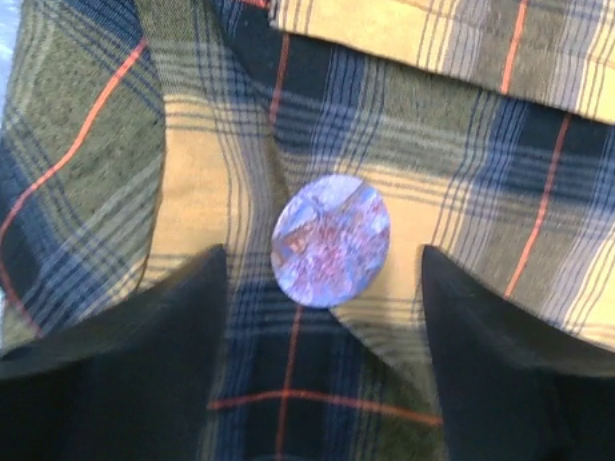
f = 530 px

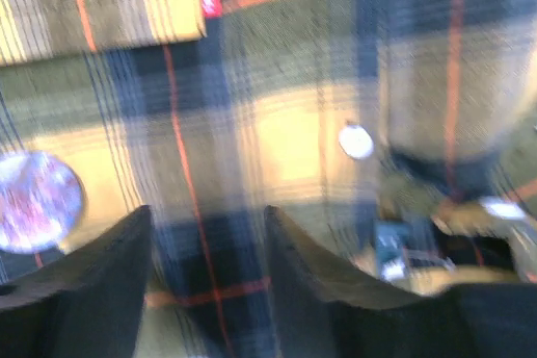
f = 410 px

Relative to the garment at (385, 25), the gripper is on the left.
